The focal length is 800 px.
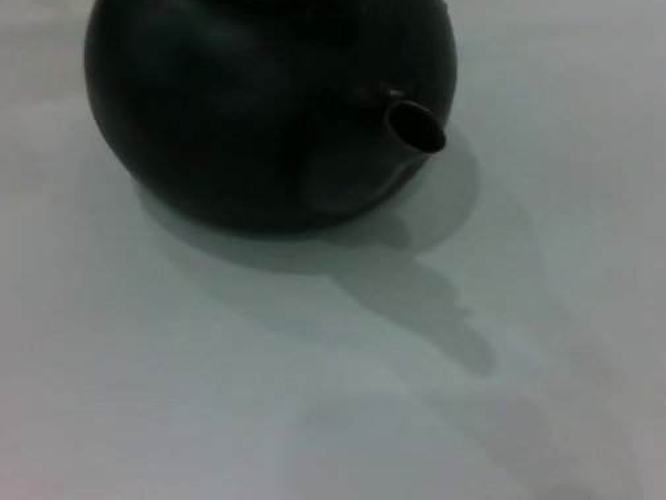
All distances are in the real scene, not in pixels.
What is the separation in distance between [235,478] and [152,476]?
0.89 inches

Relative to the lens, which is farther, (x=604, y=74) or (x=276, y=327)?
(x=604, y=74)

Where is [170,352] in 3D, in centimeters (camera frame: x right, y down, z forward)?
(-5.1, 3.2, 25.0)

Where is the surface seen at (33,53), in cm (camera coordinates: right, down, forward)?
(-13.5, -8.8, 36.1)

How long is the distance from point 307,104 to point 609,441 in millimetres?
135

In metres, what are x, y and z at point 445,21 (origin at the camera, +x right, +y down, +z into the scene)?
(0.039, -0.079, 0.278)

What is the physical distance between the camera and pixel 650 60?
1.318 feet

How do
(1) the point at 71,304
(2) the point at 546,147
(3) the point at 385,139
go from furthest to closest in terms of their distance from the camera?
(2) the point at 546,147 > (1) the point at 71,304 > (3) the point at 385,139

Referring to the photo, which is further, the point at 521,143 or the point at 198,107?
the point at 521,143

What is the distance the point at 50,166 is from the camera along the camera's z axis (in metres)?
0.307

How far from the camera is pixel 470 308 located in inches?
10.80

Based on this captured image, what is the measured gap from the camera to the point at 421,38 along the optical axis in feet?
0.851

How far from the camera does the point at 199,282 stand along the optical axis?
27.2 cm

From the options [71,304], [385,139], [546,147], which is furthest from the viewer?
[546,147]

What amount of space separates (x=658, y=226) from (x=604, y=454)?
0.112 metres

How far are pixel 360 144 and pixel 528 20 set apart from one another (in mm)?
245

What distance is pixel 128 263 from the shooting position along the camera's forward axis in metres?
0.275

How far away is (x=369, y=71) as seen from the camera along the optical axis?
0.241 metres

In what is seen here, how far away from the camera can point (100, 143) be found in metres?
0.320

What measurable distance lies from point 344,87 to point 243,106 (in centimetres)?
3.1

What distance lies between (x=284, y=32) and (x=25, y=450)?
13.9 cm

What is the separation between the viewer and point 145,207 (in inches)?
11.63
